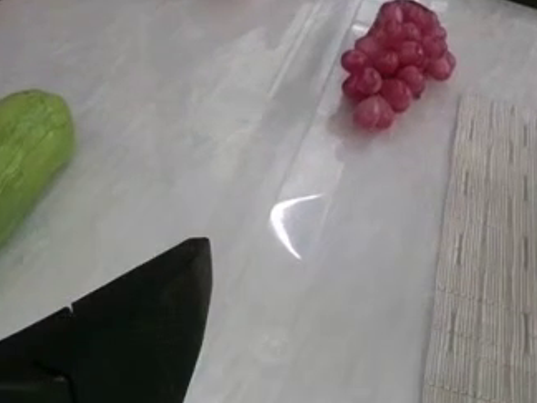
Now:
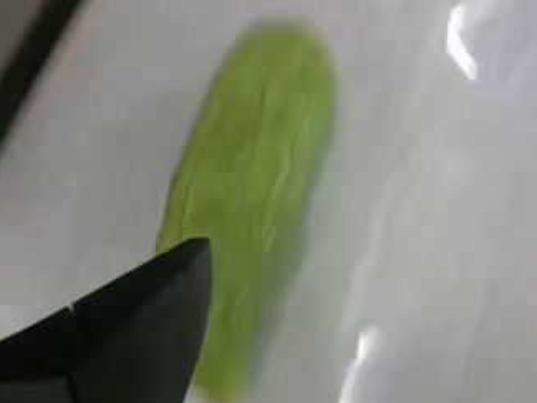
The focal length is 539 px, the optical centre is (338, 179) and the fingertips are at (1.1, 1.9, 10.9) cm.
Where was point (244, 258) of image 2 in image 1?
out of view
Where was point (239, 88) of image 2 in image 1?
[1, 118]
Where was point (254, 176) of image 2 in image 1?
out of view
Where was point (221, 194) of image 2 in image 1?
out of view
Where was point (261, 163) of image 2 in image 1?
[0, 157]
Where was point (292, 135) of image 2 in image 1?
[28, 148]
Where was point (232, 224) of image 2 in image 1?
out of view
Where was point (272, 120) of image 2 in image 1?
[16, 138]
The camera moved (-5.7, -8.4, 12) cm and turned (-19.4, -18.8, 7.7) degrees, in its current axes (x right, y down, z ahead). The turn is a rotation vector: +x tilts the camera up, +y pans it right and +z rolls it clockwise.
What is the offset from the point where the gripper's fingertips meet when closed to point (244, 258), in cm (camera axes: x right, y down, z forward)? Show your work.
In image 1: out of view, so can't triangulate
Estimated depth ~ 16.1 cm
Right of the camera = (x - centre x) * depth / focal length = (244 - 338) * 16.1 / 539 = -2.8 cm
Down from the camera = (y - centre y) * depth / focal length = (258 - 179) * 16.1 / 539 = 2.4 cm
Offset = (right, down, depth) - fingertips = (-2.8, 2.4, 16.1) - (1.1, 1.9, 10.9) = (-3.9, 0.5, 5.2) cm
Is that point where the fingertips would close? no
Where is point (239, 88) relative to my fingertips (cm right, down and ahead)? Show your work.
In image 1: (1, 118)
Lens distortion: small
With the camera's turn undone = (1, 118) rotated by (19.4, 18.8, -7.7) degrees = (179, -26)
Parallax in y = -26 - 88 = -114 px
Pixels from centre = -26 - 179 = -205 px
Depth = (focal length * move down - pixels from centre * move ahead) / parallax = (539 * (-8.4) - (-205) * 12) / (-114) = (-4527.6 - (-2460)) / (-114) = -2067.6 / (-114) = 18.1 cm
Right of the camera = (x - centre x) * depth / focal length = (239 - 338) * 18.1 / 539 = -3.3 cm
Down from the camera = (y - centre y) * depth / focal length = (88 - 179) * 18.1 / 539 = -3.1 cm
Offset = (right, down, depth) - fingertips = (-3.3, -3.1, 18.1) - (1.1, 1.9, 10.9) = (-4.4, -5.0, 7.2) cm
Is that point where the fingertips would close? no
